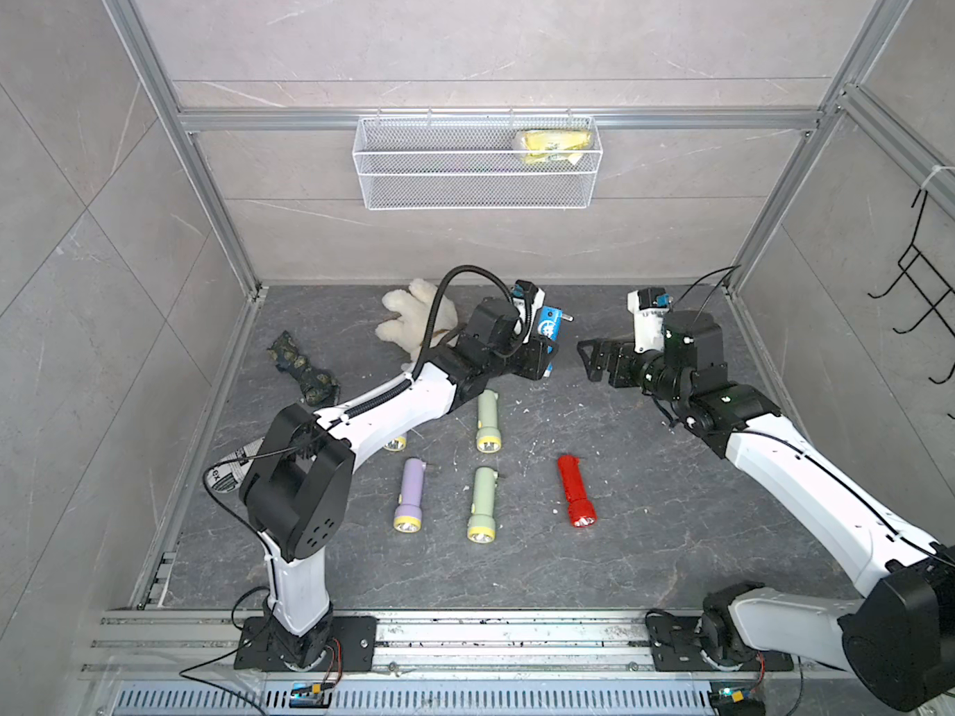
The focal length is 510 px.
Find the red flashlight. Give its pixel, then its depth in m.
(581, 509), 0.850 m
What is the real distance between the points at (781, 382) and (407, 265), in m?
0.893
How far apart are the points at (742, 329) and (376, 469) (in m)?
0.886
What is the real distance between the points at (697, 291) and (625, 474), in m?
0.538
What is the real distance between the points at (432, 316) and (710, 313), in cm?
80.3
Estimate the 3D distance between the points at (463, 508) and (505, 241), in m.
0.606
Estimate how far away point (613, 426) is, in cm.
99.1
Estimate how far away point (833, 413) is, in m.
0.962
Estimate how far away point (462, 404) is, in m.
0.672
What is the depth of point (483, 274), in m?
0.742
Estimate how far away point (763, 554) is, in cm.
83.8
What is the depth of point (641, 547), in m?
0.846
